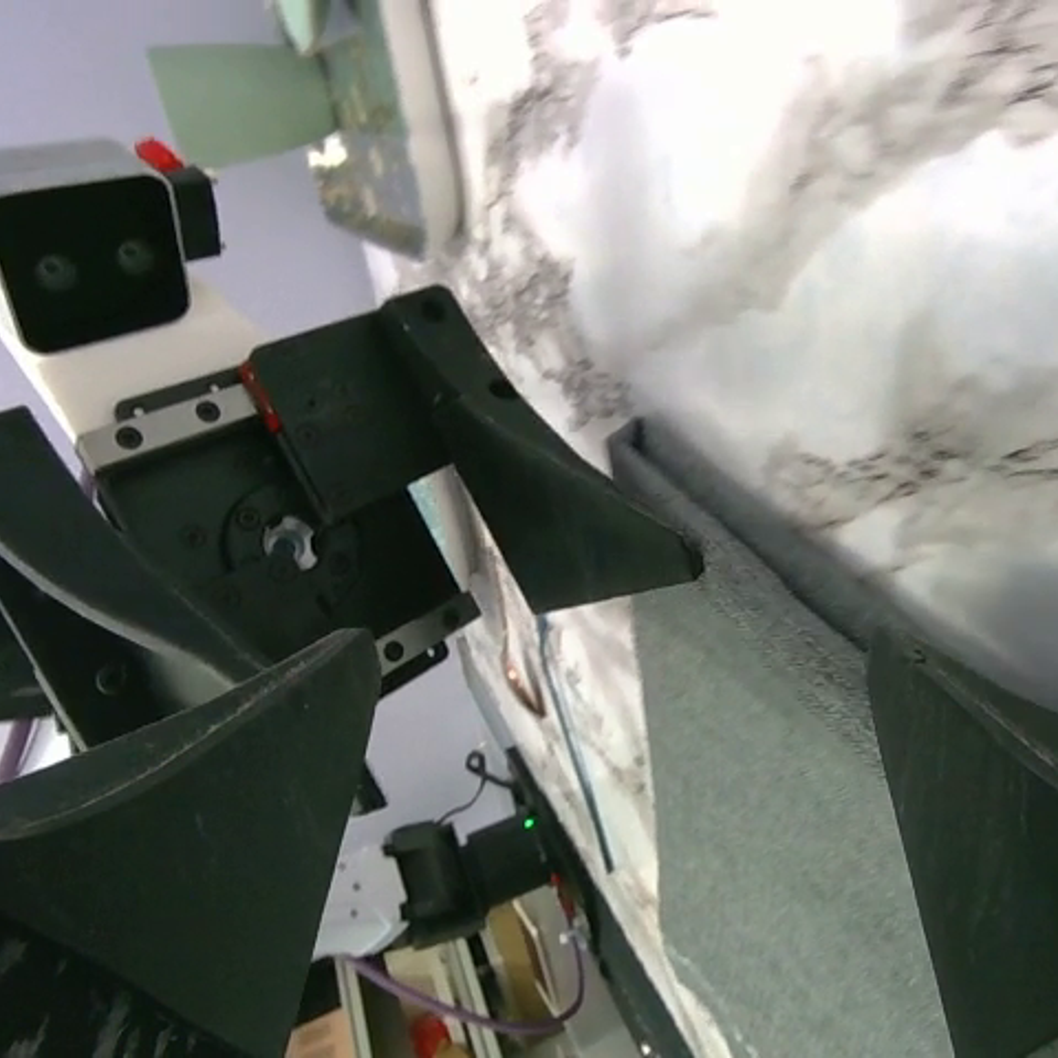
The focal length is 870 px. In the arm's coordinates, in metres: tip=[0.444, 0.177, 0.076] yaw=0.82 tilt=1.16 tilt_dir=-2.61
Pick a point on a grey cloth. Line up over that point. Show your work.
Grey cloth: pixel (792, 926)
Going straight down, the gripper lands at: (890, 561)
Error right in the image ≈ -0.011 m
Error up in the image ≈ -0.143 m
Image right, in the arm's axes = (cos(yaw), sin(yaw)) = (cos(0.82), sin(0.82)) = (0.682, 0.731)
Image up, in the arm's axes = (-sin(yaw), cos(yaw)) = (-0.731, 0.682)
Move = error right · image right + error up · image up = -0.011 · (0.682, 0.731) + (-0.143) · (-0.731, 0.682) = (0.097, -0.106) m
Target = tip + move = (0.444, 0.177) + (0.097, -0.106) = (0.541, 0.071) m
Distance to move = √(0.097² + (-0.106)²) = 0.144 m
Lined up already (within 0.02 m)? 0.144 ≥ 0.02, so no
